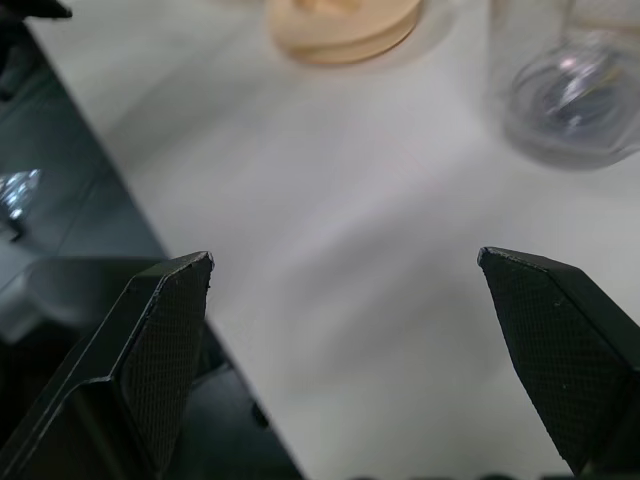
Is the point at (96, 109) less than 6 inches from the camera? no
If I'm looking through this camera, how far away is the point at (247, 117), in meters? 0.296 meters
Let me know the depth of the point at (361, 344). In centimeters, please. 18.5 centimeters
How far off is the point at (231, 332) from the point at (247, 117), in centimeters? 16.8 centimeters
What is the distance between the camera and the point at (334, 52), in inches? 11.7 inches
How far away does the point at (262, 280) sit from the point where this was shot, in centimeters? 21.7 centimeters
